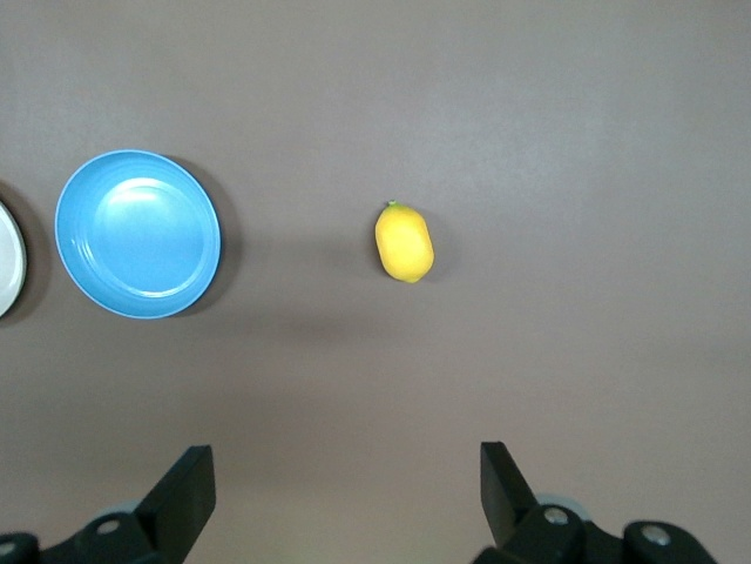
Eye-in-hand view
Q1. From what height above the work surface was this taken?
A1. around 53.5 centimeters

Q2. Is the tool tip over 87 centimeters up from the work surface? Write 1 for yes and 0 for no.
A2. 0

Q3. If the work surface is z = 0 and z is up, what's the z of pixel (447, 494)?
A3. around 0.0 centimeters

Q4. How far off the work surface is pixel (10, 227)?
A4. around 1.8 centimeters

